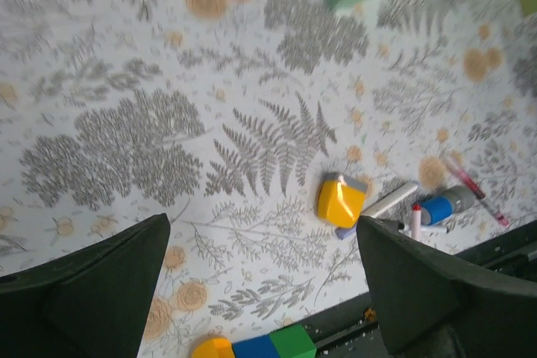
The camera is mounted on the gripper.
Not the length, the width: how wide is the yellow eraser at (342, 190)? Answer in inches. Approx. 1.9 inches.
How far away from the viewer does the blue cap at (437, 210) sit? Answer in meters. Approx. 0.368 meters.
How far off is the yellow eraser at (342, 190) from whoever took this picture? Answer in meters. Approx. 0.328 meters.
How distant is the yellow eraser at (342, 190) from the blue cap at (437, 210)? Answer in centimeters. Approx. 12.8 centimeters.
